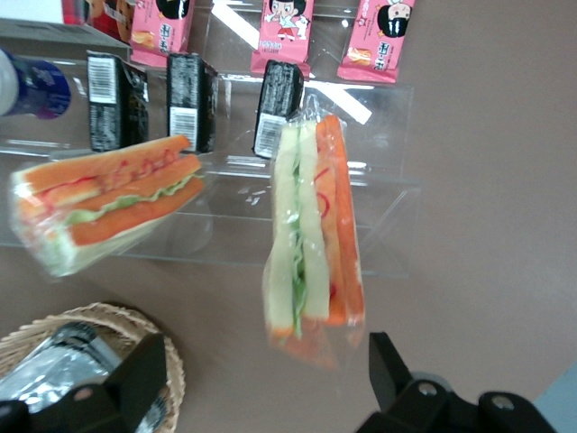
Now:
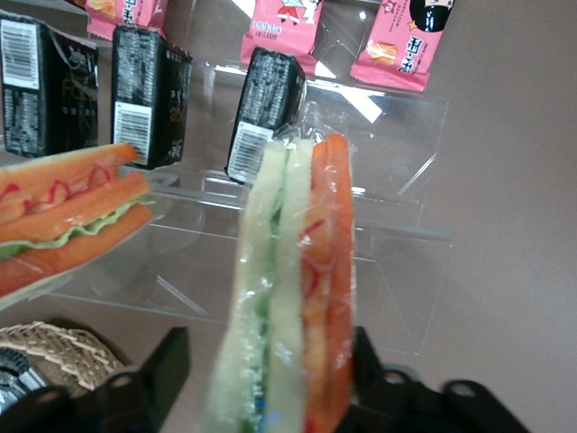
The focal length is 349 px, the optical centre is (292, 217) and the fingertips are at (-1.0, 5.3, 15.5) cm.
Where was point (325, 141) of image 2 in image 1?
[323, 120]
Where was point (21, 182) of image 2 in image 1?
[128, 159]
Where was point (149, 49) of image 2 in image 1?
[193, 67]
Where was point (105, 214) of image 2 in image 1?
[176, 182]
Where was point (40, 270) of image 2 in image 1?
[145, 215]
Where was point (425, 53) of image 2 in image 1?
[392, 54]
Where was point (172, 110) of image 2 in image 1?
[209, 110]
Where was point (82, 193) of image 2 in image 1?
[161, 168]
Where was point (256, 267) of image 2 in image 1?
[287, 201]
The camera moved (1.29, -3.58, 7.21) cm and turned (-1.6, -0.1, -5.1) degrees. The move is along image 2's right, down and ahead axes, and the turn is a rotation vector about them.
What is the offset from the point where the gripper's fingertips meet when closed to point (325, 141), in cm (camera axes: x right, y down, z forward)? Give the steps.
In image 1: (323, 120)
Lens distortion: small
With the camera's turn undone = (323, 120) rotated by (1.6, 0.1, 5.1) degrees = (333, 113)
Parallax in y = 113 - 141 = -28 px
Pixels from centre = 113 - 217 = -104 px
Depth = (focal length * move down - pixels from centre * move ahead) / parallax = (349 * (-3.58) - (-104) * 7.21) / (-28) = (-1249.42 - (-749.84)) / (-28) = -499.58 / (-28) = 17.8 cm
Right of the camera = (x - centre x) * depth / focal length = (325 - 292) * 17.8 / 349 = 1.7 cm
Down from the camera = (y - centre y) * depth / focal length = (141 - 217) * 17.8 / 349 = -3.9 cm
From the fingertips = (right, down, depth) - fingertips = (1.7, -3.9, 17.8) - (-1.0, 5.3, 15.5) = (2.7, -9.2, 2.3) cm
If I closed now, would that point be between the fingertips? no
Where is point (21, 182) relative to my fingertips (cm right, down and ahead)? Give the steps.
In image 1: (128, 159)
Lens distortion: small
With the camera's turn undone = (128, 159) rotated by (1.6, 0.1, 5.1) degrees = (134, 135)
Parallax in x = 134 - 21 = 113 px
Pixels from centre = 134 - 292 = -158 px
Depth = (focal length * move right - pixels from centre * move ahead) / parallax = (349 * 1.29 - (-158) * 7.21) / 113 = (450.21 - (-1139.18)) / 113 = 1589.39 / 113 = 14.1 cm
Right of the camera ~ -11.1 cm
Down from the camera ~ -1.4 cm
From the fingertips = (right, down, depth) - fingertips = (-11.1, -1.4, 14.1) - (-1.0, 5.3, 15.5) = (-10.1, -6.7, -1.4) cm
If I closed now, would that point be between the fingertips? no
